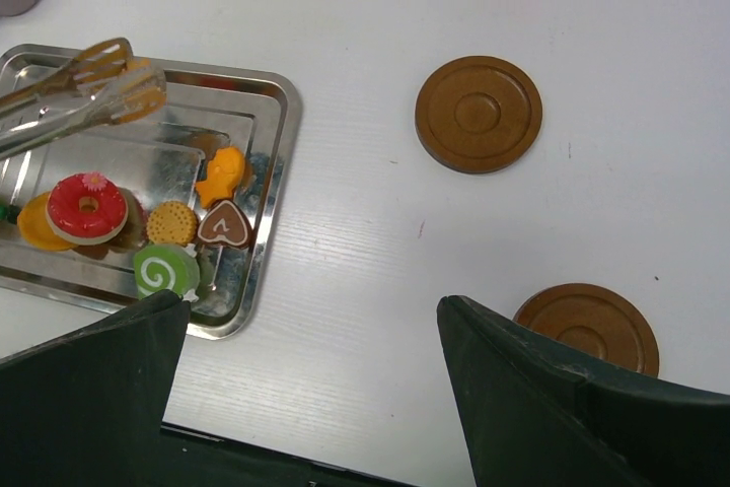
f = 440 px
On the screen, to get to the red donut, which vertical direction does the steel tray @ (233, 107) need to take? Down.
The red donut is the target. Which way does the steel tray @ (233, 107) have to move in the image to reach it, right or left? Left.
Assess: does a 100mm forward motion of the gripper leave the fingertips short of the steel tray @ (233, 107)? Yes.
